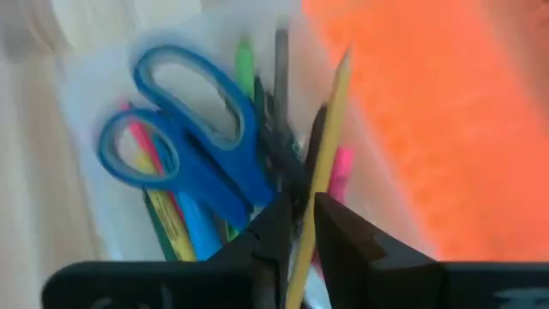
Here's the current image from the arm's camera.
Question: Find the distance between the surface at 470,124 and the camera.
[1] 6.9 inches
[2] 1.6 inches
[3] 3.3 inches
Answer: 1

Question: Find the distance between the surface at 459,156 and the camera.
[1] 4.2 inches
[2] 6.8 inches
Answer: 2

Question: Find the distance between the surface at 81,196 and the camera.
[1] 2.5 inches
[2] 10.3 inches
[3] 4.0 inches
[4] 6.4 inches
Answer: 4

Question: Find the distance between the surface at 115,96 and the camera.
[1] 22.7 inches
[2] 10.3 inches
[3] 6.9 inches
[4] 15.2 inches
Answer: 3

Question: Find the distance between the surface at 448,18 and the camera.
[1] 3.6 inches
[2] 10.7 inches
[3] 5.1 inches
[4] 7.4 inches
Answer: 4

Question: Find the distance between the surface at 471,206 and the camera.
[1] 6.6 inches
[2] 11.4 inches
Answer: 1

